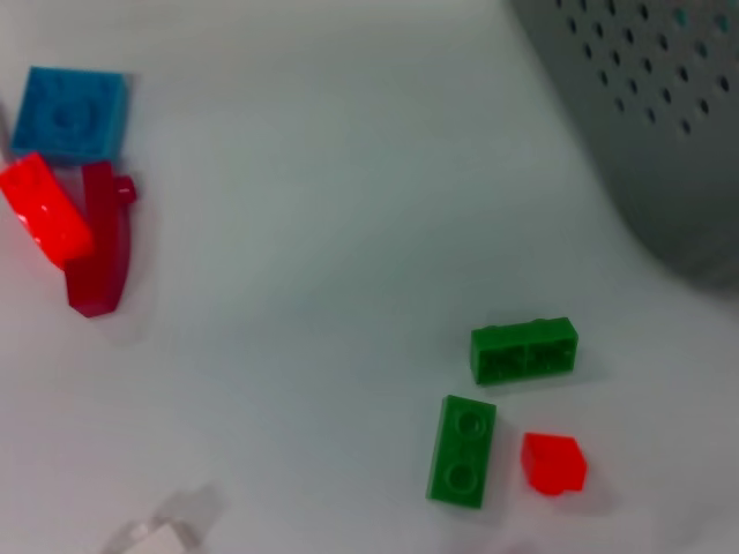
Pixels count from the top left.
In camera coordinates, the spot at pixel (331,301) has a depth of 23 cm.
The distance separating the spot at pixel (203,244) and the spot at pixel (150,448) is roughly 7 cm.
Relative to the camera, the spot at pixel (203,244) sits at a depth of 24 cm.
From the viewpoint of this photo, the spot at pixel (30,398) is 22 cm away.
